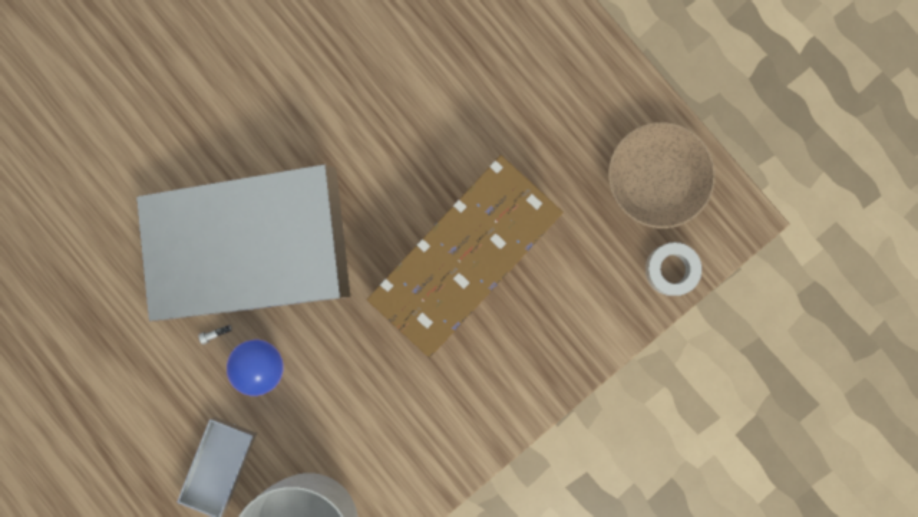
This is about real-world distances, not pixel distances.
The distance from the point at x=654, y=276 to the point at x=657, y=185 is 3.8 inches.
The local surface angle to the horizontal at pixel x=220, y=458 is 0 degrees.
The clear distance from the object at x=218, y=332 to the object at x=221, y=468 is 3.0 inches.
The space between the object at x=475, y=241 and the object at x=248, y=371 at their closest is 4.3 inches.
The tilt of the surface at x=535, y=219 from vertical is 90 degrees.
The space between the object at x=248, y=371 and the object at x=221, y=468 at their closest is 1.6 inches.
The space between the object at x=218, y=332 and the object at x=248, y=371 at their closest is 0.9 inches.
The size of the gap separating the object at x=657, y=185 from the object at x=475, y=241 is 2.4 inches.
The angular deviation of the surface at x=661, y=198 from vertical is 90 degrees.
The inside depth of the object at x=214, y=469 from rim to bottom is 0.7 inches.
